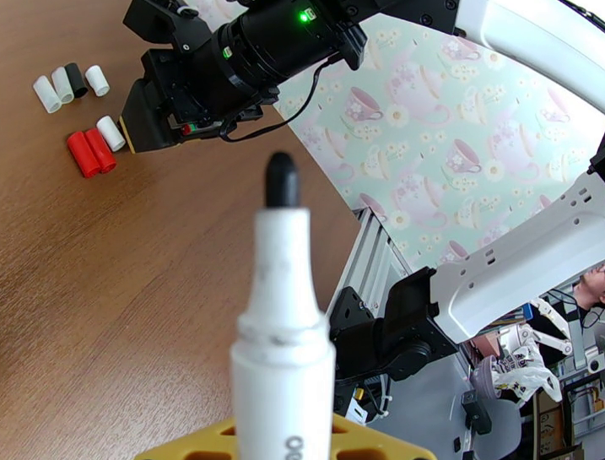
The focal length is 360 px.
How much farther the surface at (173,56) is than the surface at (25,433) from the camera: 7.9 cm.
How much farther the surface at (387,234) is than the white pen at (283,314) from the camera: 60.5 cm.
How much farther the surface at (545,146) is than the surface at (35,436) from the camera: 33.6 cm.
